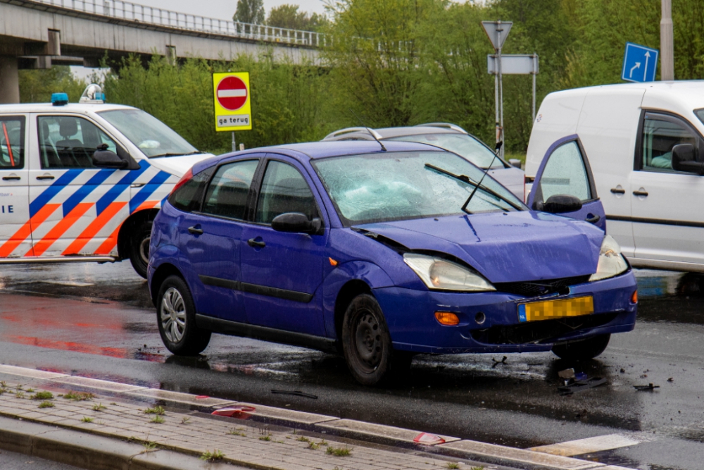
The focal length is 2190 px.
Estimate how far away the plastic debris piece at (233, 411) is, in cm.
1225.0
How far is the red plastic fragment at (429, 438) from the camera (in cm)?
1069.5
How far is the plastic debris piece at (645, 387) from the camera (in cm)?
1287.5
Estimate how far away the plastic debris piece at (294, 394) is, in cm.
1360.9
